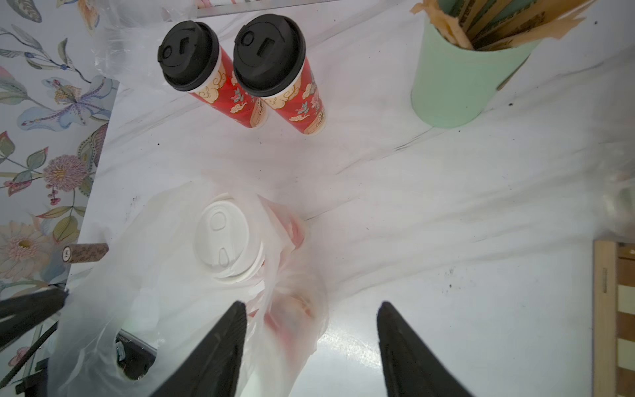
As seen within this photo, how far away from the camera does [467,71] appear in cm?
22.7

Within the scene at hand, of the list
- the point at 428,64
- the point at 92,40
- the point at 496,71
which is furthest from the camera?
the point at 92,40

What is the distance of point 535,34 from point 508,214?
217 mm

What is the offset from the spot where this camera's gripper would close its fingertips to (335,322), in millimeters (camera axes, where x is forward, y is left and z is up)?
(253, -39, -142)

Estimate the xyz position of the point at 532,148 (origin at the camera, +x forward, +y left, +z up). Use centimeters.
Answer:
(29.9, -30.1, 5.2)

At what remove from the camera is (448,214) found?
32.0cm

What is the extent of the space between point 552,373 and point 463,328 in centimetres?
9.3

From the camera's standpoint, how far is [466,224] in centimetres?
31.2

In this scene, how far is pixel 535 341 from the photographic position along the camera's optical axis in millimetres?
272

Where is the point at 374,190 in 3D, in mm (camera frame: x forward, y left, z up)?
(358, -104, 1)

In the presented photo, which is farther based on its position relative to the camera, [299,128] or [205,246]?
[299,128]

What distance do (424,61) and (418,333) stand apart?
335mm

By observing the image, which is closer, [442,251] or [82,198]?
[442,251]

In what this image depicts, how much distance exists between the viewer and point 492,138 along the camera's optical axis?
31.6 cm

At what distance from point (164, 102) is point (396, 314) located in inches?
25.56

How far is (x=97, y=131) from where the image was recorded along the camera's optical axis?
2.099ft

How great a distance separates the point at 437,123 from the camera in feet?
1.094

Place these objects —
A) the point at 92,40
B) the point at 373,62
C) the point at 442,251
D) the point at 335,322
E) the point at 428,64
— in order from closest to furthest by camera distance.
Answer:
1. the point at 428,64
2. the point at 442,251
3. the point at 335,322
4. the point at 373,62
5. the point at 92,40

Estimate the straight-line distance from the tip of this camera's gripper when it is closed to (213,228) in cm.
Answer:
16.1

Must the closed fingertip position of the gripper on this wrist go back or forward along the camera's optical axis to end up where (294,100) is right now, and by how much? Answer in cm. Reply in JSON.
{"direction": "forward", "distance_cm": 18.5}

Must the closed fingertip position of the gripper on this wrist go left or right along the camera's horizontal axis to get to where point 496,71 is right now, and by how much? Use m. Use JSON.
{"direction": "right", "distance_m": 0.182}

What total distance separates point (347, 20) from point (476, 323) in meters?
0.499

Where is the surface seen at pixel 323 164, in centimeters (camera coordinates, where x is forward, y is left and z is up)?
(39.2, -2.3, 4.3)

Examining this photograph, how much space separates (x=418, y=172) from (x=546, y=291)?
0.202 m

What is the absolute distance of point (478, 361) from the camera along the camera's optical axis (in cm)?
28.6

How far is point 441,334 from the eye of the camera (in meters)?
0.303

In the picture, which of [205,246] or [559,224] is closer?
[205,246]
